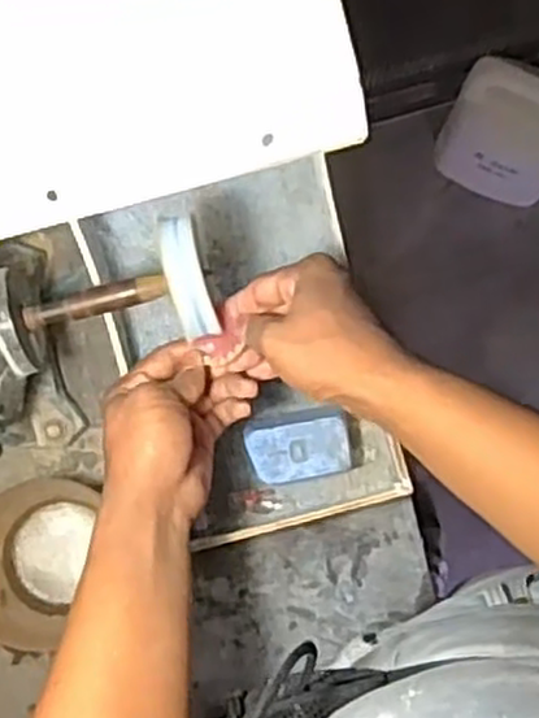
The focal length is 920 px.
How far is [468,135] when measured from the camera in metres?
1.268

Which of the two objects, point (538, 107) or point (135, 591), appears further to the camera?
point (538, 107)

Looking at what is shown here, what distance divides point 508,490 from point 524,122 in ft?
2.797

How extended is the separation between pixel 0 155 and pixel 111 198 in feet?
0.167

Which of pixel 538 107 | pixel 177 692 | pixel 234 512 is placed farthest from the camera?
pixel 538 107

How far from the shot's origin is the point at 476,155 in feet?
4.219

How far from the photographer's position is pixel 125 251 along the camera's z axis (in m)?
0.732

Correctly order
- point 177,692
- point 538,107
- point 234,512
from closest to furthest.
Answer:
point 177,692, point 234,512, point 538,107

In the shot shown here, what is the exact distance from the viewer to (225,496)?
71.7 cm

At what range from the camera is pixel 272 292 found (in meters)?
0.587

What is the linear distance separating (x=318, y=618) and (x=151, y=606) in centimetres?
23.8

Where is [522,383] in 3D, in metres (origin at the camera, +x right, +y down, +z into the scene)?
(0.401, 0.041, 1.439)

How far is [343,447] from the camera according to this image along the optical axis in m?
0.677

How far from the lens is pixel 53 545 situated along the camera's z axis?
2.312 ft

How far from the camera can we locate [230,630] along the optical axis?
71.6 cm

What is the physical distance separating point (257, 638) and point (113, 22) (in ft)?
1.546

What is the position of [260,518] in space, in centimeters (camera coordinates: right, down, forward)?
(-0.7, 12.6, 71.0)

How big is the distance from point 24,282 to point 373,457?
0.304 metres

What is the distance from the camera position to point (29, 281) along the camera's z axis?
72.5 cm

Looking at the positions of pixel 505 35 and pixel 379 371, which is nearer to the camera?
pixel 379 371

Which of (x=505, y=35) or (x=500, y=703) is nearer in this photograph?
(x=500, y=703)

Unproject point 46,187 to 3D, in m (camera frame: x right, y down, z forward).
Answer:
(-0.100, -0.076, 0.425)

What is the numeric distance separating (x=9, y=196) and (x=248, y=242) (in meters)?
0.321
